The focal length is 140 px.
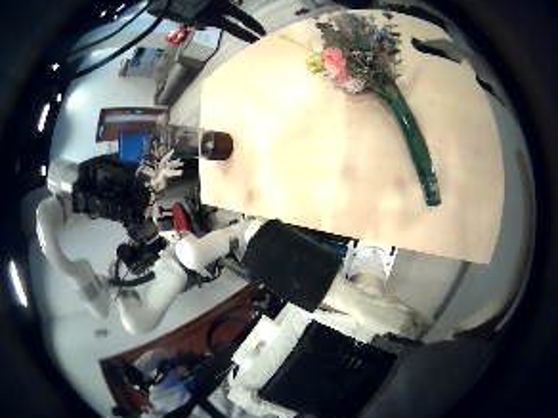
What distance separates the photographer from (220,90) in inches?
20.89

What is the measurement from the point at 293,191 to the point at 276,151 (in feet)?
0.452

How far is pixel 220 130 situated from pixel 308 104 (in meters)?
0.416

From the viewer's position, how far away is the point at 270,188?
1.543 ft

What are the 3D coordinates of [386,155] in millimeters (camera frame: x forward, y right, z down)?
(268, 243, -120)

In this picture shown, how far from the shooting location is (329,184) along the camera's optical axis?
35.9 cm

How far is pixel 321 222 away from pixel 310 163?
0.164m

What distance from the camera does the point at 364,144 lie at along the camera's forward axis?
0.292 metres

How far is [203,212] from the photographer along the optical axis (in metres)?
2.154

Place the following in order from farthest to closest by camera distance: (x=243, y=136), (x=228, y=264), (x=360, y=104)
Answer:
(x=228, y=264)
(x=243, y=136)
(x=360, y=104)

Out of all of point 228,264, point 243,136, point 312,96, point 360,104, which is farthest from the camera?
point 228,264

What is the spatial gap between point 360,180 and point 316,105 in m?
0.228

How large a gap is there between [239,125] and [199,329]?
1726mm

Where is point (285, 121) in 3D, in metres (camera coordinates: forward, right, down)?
(0.393, 0.023, -0.264)

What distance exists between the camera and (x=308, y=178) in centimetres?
39.0

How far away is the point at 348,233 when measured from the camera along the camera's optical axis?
13.77 inches

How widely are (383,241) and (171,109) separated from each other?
465.1 cm

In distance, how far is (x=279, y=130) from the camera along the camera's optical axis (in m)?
0.411

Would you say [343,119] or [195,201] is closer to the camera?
[343,119]

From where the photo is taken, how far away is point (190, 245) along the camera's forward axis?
1.217 feet

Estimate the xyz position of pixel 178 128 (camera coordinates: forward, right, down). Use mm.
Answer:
(367, -323, -266)

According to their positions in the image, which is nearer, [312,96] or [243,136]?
[312,96]

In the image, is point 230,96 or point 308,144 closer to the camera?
point 308,144
